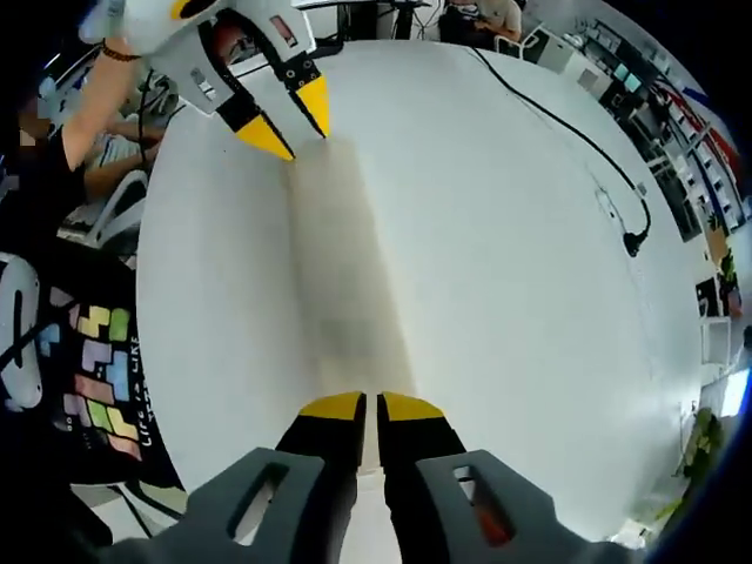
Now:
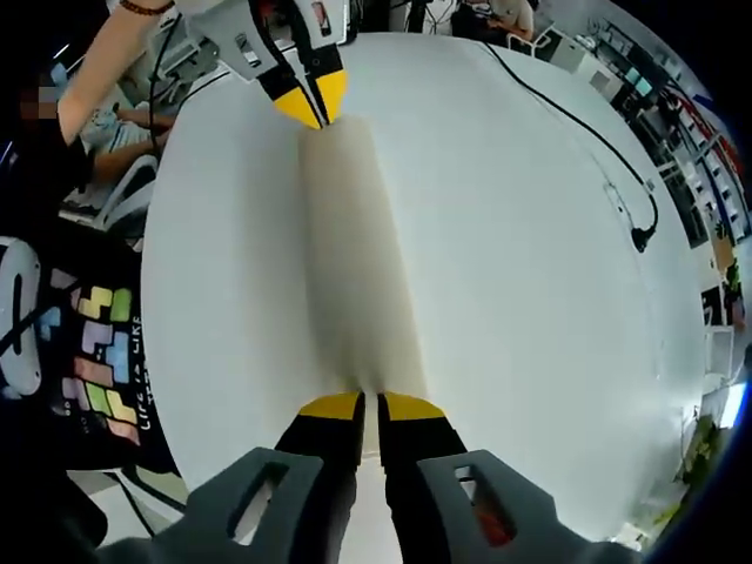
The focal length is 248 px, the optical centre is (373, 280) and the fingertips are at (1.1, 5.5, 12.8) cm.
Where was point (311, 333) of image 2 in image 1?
[304, 342]
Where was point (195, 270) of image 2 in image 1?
[189, 286]
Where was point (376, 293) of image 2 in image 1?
[363, 304]
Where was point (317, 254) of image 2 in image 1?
[306, 270]
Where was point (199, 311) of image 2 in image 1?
[194, 325]
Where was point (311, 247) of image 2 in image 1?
[300, 263]
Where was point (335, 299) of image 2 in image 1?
[324, 311]
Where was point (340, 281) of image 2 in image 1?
[328, 295]
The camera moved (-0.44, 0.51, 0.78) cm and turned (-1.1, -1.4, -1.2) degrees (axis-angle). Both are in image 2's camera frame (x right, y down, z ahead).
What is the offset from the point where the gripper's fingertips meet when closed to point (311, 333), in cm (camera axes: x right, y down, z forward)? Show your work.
Same point in image 1: (304, 342)
Lens distortion: small
Without the rotation = (304, 342) rotated by (1.1, 1.4, 1.2) degrees = (310, 335)
Disparity in y = 335 − 333 = 2 px, too small to triangulate
Estimated depth ≈ 15.7 cm
Right of the camera = (x − centre x) × depth ÷ focal length = (311 − 373) × 15.7 ÷ 248 = -3.9 cm
Down from the camera = (y − centre y) × depth ÷ focal length = (333 − 280) × 15.7 ÷ 248 = 3.4 cm
From the fingertips = (right, down, depth) − fingertips = (-3.9, 3.4, 15.7) − (1.1, 5.5, 12.8) = (-5.0, -2.1, 2.9) cm
If I closed now, would that point be between the fingertips? no
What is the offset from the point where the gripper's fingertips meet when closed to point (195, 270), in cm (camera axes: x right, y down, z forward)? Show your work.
Same point in image 1: (189, 286)
Lens distortion: too large to triangulate
Estimated depth ≈ 16.4 cm
Right of the camera ≈ -14.4 cm
Down from the camera ≈ -0.8 cm
From the fingertips = (right, down, depth) − fingertips = (-14.4, -0.8, 16.4) − (1.1, 5.5, 12.8) = (-15.5, -6.3, 3.6) cm
If I closed now, would that point be between the fingertips? no
